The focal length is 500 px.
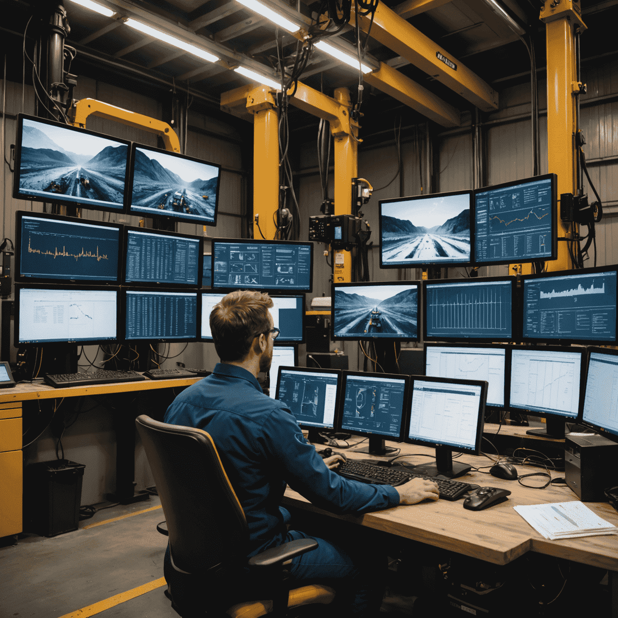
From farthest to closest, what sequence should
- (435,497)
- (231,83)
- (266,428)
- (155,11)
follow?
(231,83)
(155,11)
(435,497)
(266,428)

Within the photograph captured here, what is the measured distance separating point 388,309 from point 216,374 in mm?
1412

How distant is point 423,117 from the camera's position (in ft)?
21.8

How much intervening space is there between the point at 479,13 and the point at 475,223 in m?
3.35

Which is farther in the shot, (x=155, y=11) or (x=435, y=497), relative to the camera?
(x=155, y=11)

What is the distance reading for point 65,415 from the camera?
3.18 metres

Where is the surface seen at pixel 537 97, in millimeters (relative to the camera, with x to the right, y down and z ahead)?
(2179, -2014, 4797)

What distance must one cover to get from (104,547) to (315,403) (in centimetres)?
154

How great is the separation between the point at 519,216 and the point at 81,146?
262 cm

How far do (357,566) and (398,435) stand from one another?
0.57 meters

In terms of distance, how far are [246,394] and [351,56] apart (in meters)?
4.29

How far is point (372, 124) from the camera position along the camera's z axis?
709 cm

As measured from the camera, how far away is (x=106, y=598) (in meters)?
2.25

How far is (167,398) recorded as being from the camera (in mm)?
3691

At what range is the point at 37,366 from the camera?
3.19 m

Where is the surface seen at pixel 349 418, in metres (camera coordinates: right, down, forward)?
(0.17, 0.46, 2.13)

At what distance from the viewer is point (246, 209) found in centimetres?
766

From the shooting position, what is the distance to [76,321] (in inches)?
121

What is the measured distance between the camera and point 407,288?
2631 millimetres

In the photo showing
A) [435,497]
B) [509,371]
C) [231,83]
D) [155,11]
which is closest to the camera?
[435,497]

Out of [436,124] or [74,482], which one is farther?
[436,124]

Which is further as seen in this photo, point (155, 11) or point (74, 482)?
point (155, 11)

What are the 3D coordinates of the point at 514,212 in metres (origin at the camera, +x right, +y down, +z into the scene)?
(1.01, -0.47, 2.48)
